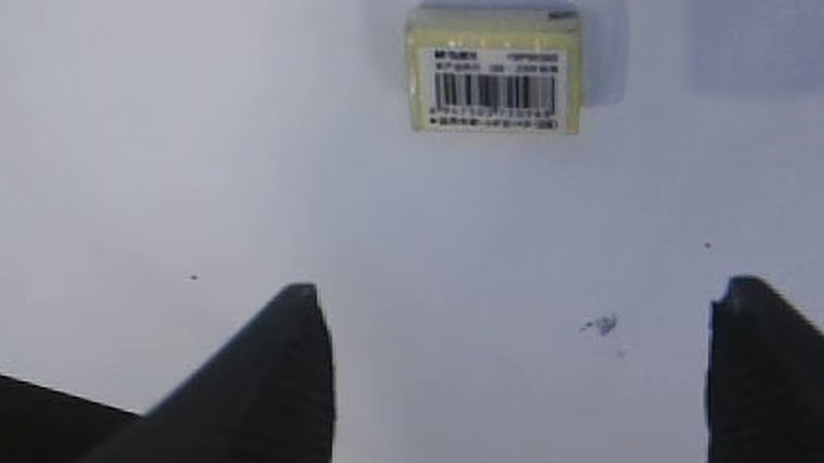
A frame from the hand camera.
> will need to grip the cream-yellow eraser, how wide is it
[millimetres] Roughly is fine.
Around 32 millimetres.
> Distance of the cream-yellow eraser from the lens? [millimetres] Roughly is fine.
Around 171 millimetres.
